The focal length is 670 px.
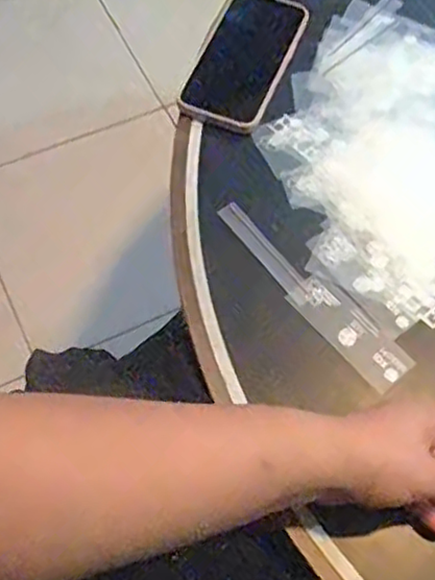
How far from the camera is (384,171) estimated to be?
57.3 cm

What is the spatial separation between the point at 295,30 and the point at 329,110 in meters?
0.082

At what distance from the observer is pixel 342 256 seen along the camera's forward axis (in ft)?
1.748

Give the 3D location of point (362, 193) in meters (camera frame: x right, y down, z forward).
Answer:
(0.120, -0.080, 0.560)

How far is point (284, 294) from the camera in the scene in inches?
20.23

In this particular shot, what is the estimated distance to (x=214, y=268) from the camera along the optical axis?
1.710ft

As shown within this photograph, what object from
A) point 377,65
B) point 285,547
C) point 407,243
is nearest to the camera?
point 285,547

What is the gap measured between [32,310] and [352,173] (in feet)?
2.436

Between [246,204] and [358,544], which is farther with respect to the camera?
[246,204]

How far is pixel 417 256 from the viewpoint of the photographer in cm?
53.2

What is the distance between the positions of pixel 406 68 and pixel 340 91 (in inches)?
2.75

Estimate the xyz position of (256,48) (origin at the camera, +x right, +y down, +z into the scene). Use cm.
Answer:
(3.5, -21.4, 60.9)

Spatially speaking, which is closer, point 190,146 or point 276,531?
point 276,531

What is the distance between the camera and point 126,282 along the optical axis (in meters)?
1.160

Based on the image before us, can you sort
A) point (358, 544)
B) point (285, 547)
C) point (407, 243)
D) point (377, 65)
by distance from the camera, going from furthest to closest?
point (377, 65)
point (407, 243)
point (358, 544)
point (285, 547)

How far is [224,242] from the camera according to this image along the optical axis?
53.1cm

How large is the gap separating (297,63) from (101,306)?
0.644m

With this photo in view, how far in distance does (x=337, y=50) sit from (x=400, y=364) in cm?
30.9

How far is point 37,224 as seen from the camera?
1213 millimetres

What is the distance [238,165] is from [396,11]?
239 mm

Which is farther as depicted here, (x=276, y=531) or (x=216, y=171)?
(x=216, y=171)

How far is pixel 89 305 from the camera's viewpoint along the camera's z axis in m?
1.168

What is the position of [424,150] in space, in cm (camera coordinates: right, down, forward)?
(17.8, -12.0, 58.1)
